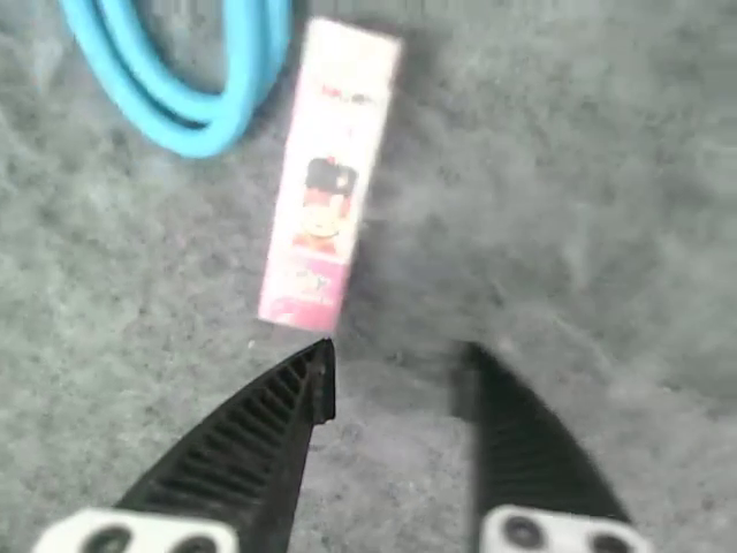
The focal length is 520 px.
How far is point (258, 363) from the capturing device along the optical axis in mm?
130

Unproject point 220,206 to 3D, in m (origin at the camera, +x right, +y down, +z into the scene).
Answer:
(-0.035, -0.016, 0.116)

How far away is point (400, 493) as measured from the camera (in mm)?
144

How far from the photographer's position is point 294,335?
0.128m

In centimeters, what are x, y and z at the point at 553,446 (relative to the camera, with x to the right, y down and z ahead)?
(3.2, 3.1, 9.5)

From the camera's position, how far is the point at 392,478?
0.466 ft

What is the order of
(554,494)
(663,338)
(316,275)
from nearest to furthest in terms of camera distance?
(554,494), (316,275), (663,338)

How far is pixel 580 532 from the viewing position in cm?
7.4

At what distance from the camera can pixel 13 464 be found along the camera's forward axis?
5.61 inches

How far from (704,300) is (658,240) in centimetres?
2.0

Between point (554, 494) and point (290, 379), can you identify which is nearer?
point (554, 494)

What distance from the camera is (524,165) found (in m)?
0.112

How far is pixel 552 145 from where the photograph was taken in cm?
11.0

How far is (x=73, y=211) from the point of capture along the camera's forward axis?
0.116m

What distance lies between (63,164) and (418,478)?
0.379ft

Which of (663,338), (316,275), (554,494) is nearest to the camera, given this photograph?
(554,494)

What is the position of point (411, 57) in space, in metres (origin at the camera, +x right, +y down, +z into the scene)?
(0.006, -0.044, 0.105)

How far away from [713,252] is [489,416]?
65 millimetres

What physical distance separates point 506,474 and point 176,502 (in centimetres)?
5.3

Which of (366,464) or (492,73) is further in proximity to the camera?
(366,464)

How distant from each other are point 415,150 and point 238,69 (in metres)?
0.038

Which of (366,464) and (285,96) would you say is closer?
(285,96)

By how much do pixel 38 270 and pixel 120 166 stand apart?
0.034m
